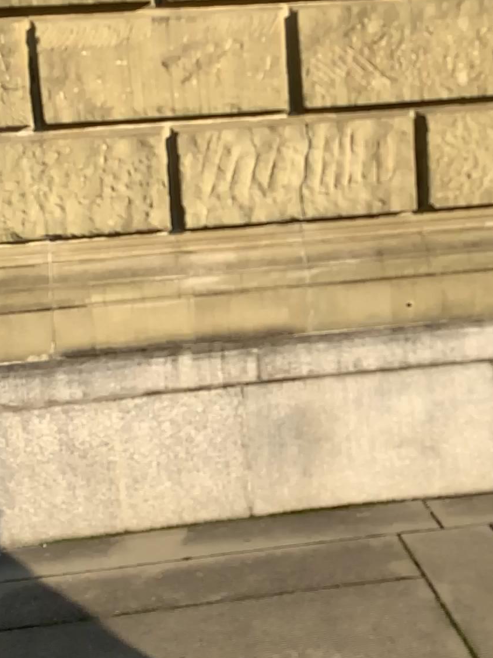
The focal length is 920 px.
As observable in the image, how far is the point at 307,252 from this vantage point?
4232 millimetres

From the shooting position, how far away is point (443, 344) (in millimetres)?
4174

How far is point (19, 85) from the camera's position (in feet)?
13.2

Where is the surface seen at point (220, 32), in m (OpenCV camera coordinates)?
(-0.12, -1.32, 4.06)

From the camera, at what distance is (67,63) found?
402cm

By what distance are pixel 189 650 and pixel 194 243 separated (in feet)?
5.93

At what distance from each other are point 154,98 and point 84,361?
122 cm

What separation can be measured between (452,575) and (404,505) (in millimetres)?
728

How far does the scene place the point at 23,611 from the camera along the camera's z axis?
349 cm

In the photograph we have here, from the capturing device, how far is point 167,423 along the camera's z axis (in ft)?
13.5

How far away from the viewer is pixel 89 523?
4199 millimetres

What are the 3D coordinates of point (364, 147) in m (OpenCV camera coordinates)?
(0.55, -0.84, 4.22)

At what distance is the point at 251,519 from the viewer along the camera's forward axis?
4.19 meters

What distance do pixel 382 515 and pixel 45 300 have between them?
1.76 meters

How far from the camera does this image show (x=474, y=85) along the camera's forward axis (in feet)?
13.9

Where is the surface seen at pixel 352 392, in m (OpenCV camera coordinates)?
(0.48, 0.28, 4.19)
